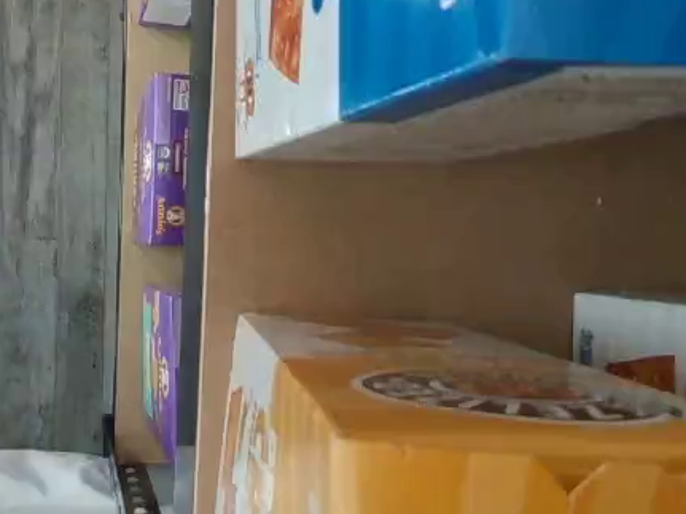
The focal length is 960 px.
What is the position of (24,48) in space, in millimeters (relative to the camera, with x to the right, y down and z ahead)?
(-332, -217, 993)

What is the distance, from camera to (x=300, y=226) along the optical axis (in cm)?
33.1

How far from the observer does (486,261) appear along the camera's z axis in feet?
1.148

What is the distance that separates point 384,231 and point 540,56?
21.8 centimetres

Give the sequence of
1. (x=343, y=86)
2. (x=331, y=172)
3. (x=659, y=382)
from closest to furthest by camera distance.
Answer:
(x=343, y=86), (x=659, y=382), (x=331, y=172)

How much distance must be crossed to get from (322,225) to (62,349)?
29.37 inches

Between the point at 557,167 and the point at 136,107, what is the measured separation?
2.240ft

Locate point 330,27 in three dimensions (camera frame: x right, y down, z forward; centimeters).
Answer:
(-0.3, -4.9, 20.3)

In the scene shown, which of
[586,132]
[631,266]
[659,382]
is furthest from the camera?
[631,266]

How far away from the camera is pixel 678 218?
370 millimetres

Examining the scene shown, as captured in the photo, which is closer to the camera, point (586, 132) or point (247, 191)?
point (586, 132)

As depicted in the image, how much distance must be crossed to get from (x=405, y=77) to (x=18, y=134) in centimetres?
91.0

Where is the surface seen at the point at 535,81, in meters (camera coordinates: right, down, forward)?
(0.028, -0.025, 0.139)

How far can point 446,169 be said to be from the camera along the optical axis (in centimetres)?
34.5

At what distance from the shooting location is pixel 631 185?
1.198ft

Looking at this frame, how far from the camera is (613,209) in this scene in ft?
1.191

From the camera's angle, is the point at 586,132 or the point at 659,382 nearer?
the point at 586,132

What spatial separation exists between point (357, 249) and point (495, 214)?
54mm

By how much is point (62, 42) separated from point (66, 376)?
353 millimetres

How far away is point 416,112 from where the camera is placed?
0.582ft

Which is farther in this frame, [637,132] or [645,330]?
[637,132]

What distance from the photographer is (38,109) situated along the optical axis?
99.9 cm

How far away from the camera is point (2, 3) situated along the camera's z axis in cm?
98.6
